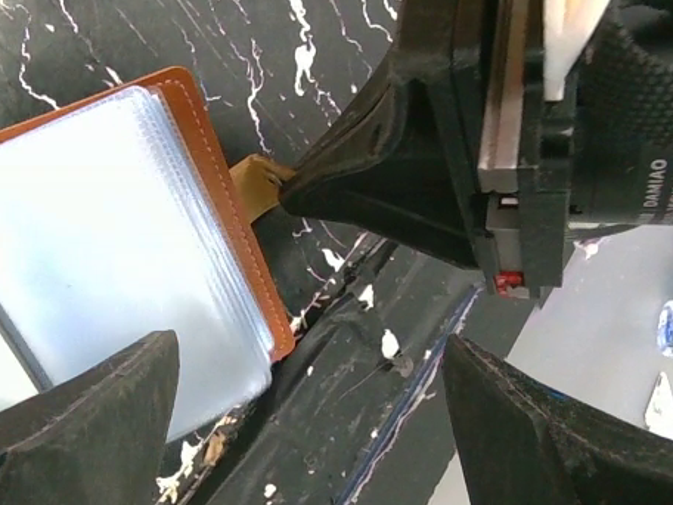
Input: Let me know the depth of the card holder at x=77, y=242. [cm] A rough figure will do.
Output: 15 centimeters.
Input: How far off is the point at x=585, y=393 from whoever took this picture? [cm] A rough figure will do.
Output: 44 centimeters.
Input: Between the point at x=163, y=89 and the point at x=273, y=421, which is at greater depth?
Output: The point at x=273, y=421.
Input: What is the Euclidean distance between the card holder at x=77, y=242 and the point at x=273, y=421? [cm] A rough figure will do.
Output: 13 centimeters.
Input: Along the viewing direction, how far away is the point at x=495, y=310? [cm] A rough figure will do.
Output: 35 centimeters.
Input: Depth to the point at x=27, y=300, please. [cm] A rough figure will do.
Output: 14 centimeters.
